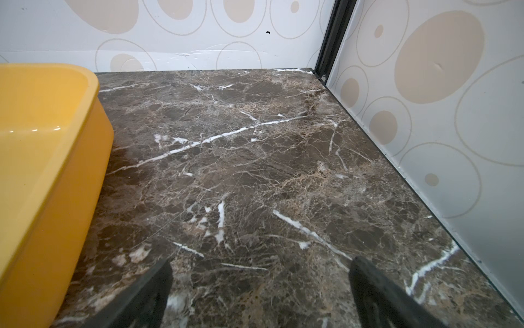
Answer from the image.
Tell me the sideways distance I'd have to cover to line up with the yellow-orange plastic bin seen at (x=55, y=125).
24.2 cm to the left, roughly.
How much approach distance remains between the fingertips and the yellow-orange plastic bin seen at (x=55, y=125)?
Around 15.3 cm forward.
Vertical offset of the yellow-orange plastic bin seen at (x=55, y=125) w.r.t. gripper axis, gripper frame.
Looks like 2.6 cm up.
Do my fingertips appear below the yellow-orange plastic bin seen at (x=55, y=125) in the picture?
Yes.
